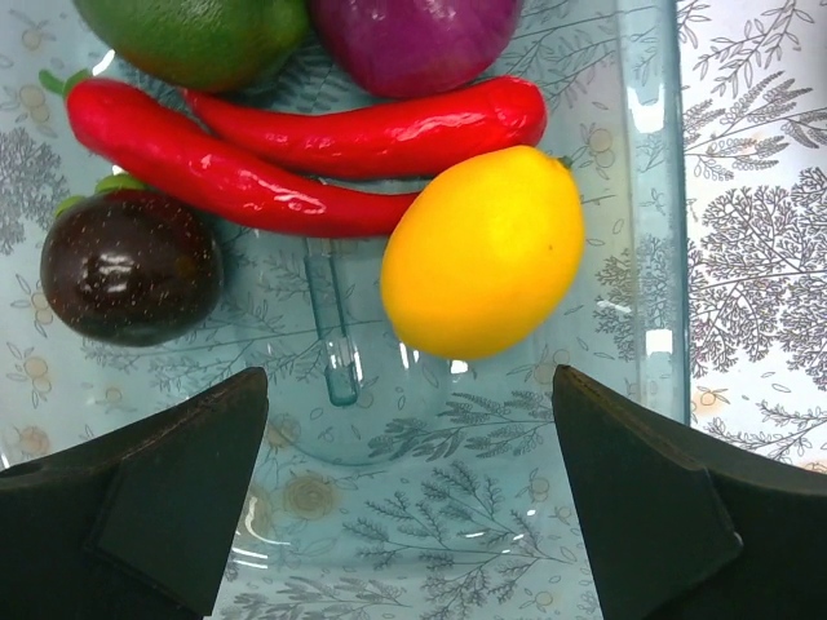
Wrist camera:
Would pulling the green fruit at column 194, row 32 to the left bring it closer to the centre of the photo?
no
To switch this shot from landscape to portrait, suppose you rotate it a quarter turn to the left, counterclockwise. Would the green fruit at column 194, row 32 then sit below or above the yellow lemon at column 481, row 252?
below
